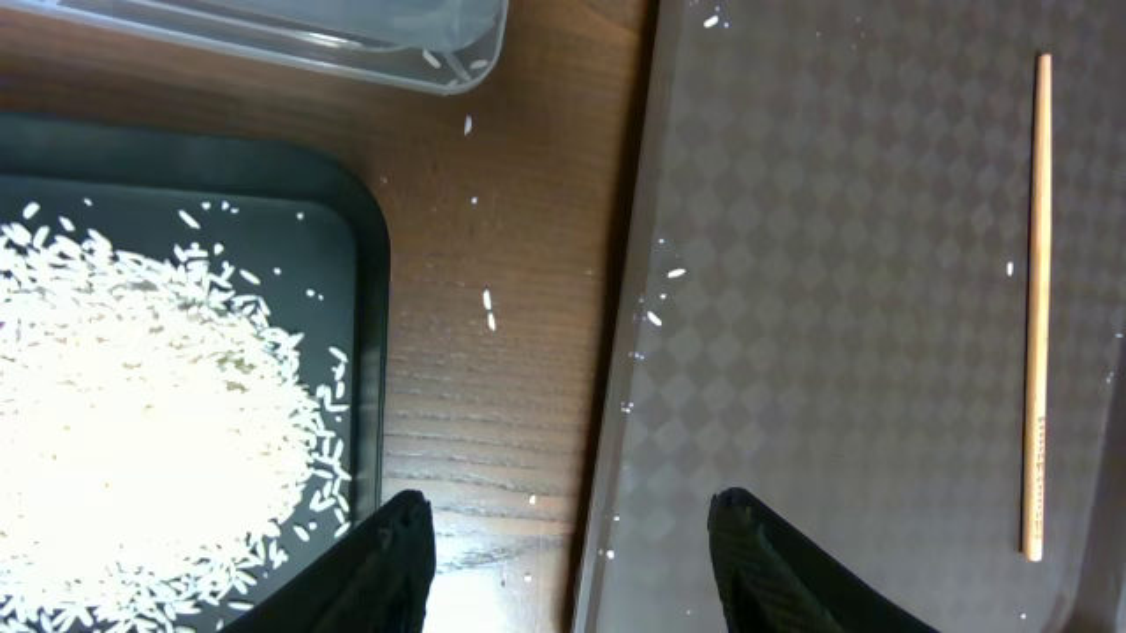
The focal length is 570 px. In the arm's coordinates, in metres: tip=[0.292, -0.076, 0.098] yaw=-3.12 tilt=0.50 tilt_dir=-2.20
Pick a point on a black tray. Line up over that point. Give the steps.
Black tray: at (111, 176)
Spot straight below the gripper: (464, 393)
Offset right in the image: about -0.100 m
Offset up in the image: about 0.067 m
Image right, in the arm's axes = (cos(yaw), sin(yaw)) = (cos(-3.12), sin(-3.12)) = (-1.000, -0.022)
Image up, in the arm's axes = (-sin(yaw), cos(yaw)) = (0.022, -1.000)
Move = offset right * image right + offset up * image up = -0.100 * (-1.000, -0.022) + 0.067 * (0.022, -1.000) = (0.101, -0.065) m
Target = tip + move = (0.292, -0.076) + (0.101, -0.065) = (0.393, -0.141) m
Length of the move = sqrt(0.101^2 + (-0.065)^2) = 0.120 m
Lined up before the move (within 0.02 m)? 0.120 >= 0.02, so no
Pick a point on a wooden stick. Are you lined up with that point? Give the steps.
Wooden stick: at (1042, 132)
Spot straight below the gripper: (464, 393)
Offset right in the image: about 0.266 m
Offset up in the image: about 0.111 m
Image right, in the arm's axes = (cos(yaw), sin(yaw)) = (cos(-3.12), sin(-3.12)) = (-1.000, -0.022)
Image up, in the arm's axes = (-sin(yaw), cos(yaw)) = (0.022, -1.000)
Move = offset right * image right + offset up * image up = 0.266 * (-1.000, -0.022) + 0.111 * (0.022, -1.000) = (-0.264, -0.117) m
Target = tip + move = (0.292, -0.076) + (-0.264, -0.117) = (0.028, -0.193) m
Length of the move = sqrt((-0.264)^2 + (-0.117)^2) = 0.289 m
Lined up (within 0.02 m)? 0.289 >= 0.02, so no
